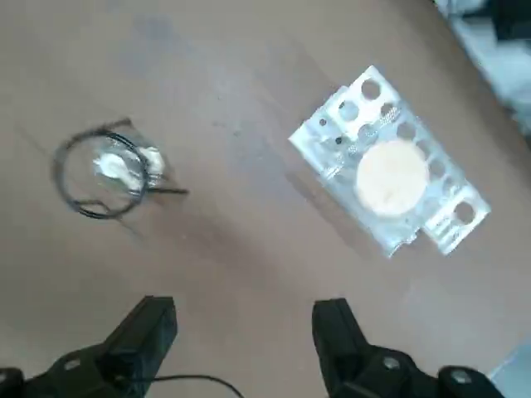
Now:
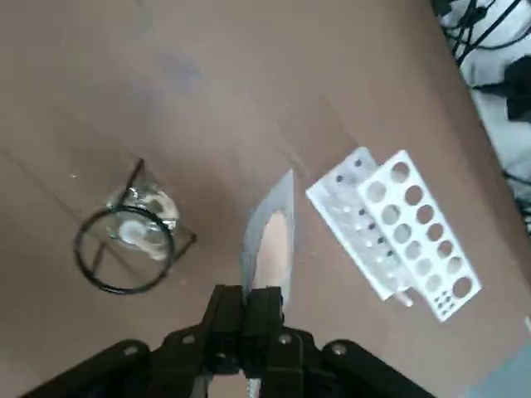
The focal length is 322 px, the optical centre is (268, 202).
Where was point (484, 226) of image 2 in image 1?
[493, 163]
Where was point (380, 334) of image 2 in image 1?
[394, 289]
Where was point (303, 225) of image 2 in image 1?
[292, 173]
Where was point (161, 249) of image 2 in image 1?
[137, 178]
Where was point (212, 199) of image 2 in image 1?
[198, 153]
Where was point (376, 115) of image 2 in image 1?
[351, 55]
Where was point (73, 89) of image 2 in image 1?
[62, 61]
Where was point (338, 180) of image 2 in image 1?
[322, 123]
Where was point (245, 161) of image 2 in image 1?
[225, 113]
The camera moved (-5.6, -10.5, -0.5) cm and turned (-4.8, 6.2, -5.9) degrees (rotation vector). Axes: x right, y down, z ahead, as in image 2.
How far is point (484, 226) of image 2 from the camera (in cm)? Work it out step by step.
Match in image 1: (493, 163)
Lens distortion: small
With the camera's turn undone = (493, 163) rotated by (4.8, -6.2, 5.9) degrees = (451, 159)
Parallax in y = 159 - 226 = -67 px
Pixels from centre = 159 - 202 = -43 px
Depth = (focal length × move down - pixels from centre × move ahead) / parallax = (322 × (-10.5) - (-43) × (-0.5)) / (-67) = (-3381 - 21.5) / (-67) = -3402.5 / (-67) = 50.8 cm
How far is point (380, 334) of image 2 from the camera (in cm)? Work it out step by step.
Match in image 1: (394, 289)
Lens distortion: small
With the camera's turn undone = (394, 289) rotated by (4.8, -6.2, 5.9) degrees = (346, 268)
Parallax in y = 268 - 334 = -66 px
Pixels from centre = 268 - 202 = 66 px
Depth = (focal length × move down - pixels from centre × move ahead) / parallax = (322 × (-10.5) - 66 × (-0.5)) / (-66) = (-3381 - (-33)) / (-66) = -3348 / (-66) = 50.7 cm
